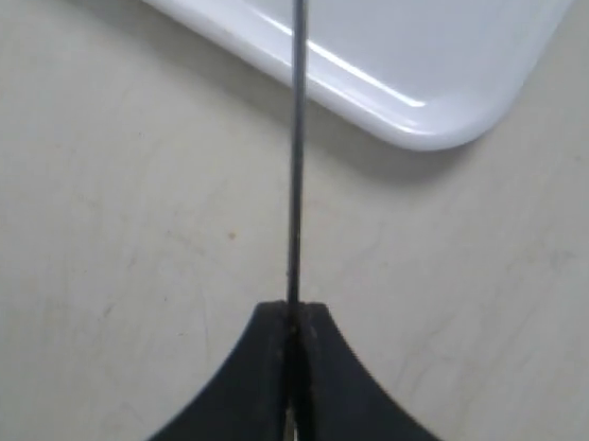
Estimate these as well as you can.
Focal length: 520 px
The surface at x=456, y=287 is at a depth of 0.193 m.
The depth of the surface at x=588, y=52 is 0.184 m.
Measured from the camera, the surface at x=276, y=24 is 0.180 m away.
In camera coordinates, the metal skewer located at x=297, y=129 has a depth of 0.187 m.
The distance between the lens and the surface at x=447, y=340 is 0.195 m.
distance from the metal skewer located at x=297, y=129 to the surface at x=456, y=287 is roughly 0.082 m
